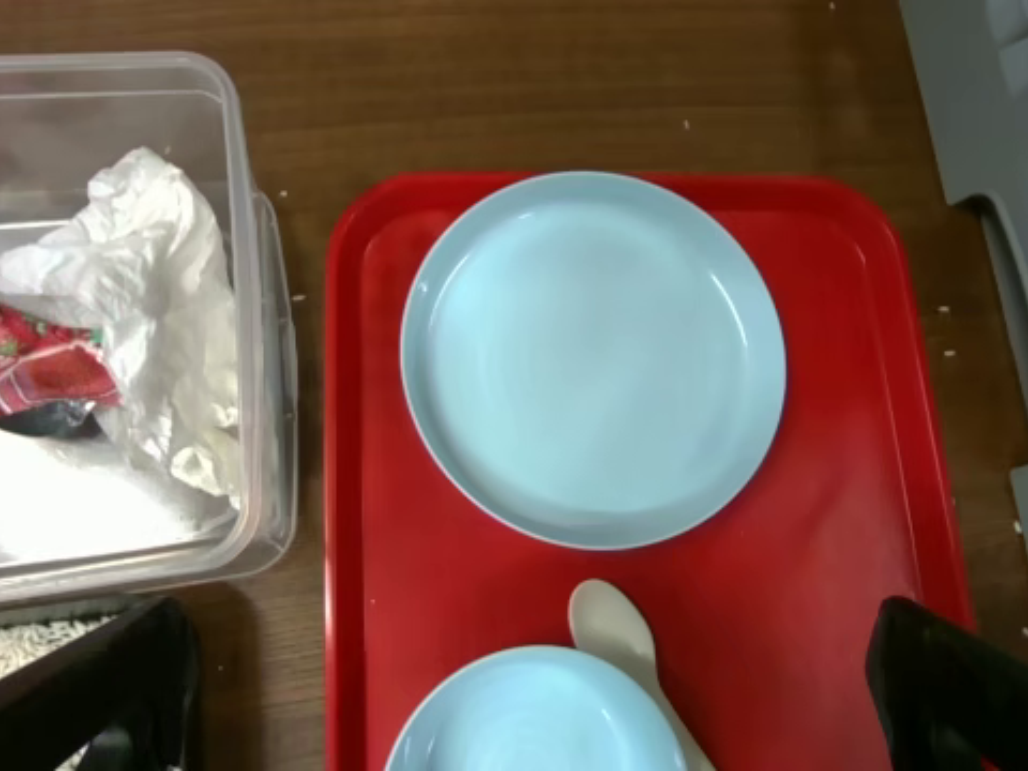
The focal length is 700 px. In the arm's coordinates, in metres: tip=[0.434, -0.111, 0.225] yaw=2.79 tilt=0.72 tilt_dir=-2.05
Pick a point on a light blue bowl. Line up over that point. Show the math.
Light blue bowl: pixel (517, 718)
Going straight down, the gripper lands at: (477, 587)
Error right in the picture ~ 0.019 m
Error up in the picture ~ -0.054 m
Picture right, in the arm's axes = (cos(yaw), sin(yaw)) = (cos(2.79), sin(2.79)) = (-0.939, 0.344)
Picture up, in the arm's axes = (-sin(yaw), cos(yaw)) = (-0.344, -0.939)
Move = error right * picture right + error up * picture up = 0.019 * (-0.939, 0.344) + (-0.054) * (-0.344, -0.939) = (0.001, 0.057) m
Target = tip + move = (0.434, -0.111) + (0.001, 0.057) = (0.435, -0.054) m
Length of the move = sqrt(0.001**2 + 0.057**2) = 0.057 m
Lined up already (within 0.02 m)? 0.057 >= 0.02, so no
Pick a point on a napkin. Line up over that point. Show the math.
Napkin: pixel (150, 279)
Going straight down, the gripper lands at: (477, 587)
Error right in the picture ~ -0.129 m
Error up in the picture ~ 0.111 m
Picture right, in the arm's axes = (cos(yaw), sin(yaw)) = (cos(2.79), sin(2.79)) = (-0.939, 0.344)
Picture up, in the arm's axes = (-sin(yaw), cos(yaw)) = (-0.344, -0.939)
Move = error right * picture right + error up * picture up = -0.129 * (-0.939, 0.344) + 0.111 * (-0.344, -0.939) = (0.083, -0.149) m
Target = tip + move = (0.434, -0.111) + (0.083, -0.149) = (0.517, -0.260) m
Length of the move = sqrt(0.083**2 + (-0.149)**2) = 0.171 m
Lined up already (within 0.02 m)? 0.171 >= 0.02, so no
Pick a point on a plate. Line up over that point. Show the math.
Plate: pixel (592, 352)
Going straight down, the gripper lands at: (477, 587)
Error right in the picture ~ 0.053 m
Error up in the picture ~ 0.113 m
Picture right, in the arm's axes = (cos(yaw), sin(yaw)) = (cos(2.79), sin(2.79)) = (-0.939, 0.344)
Picture up, in the arm's axes = (-sin(yaw), cos(yaw)) = (-0.344, -0.939)
Move = error right * picture right + error up * picture up = 0.053 * (-0.939, 0.344) + 0.113 * (-0.344, -0.939) = (-0.089, -0.088) m
Target = tip + move = (0.434, -0.111) + (-0.089, -0.088) = (0.345, -0.199) m
Length of the move = sqrt((-0.089)**2 + (-0.088)**2) = 0.125 m
Lined up already (within 0.02 m)? 0.125 >= 0.02, so no
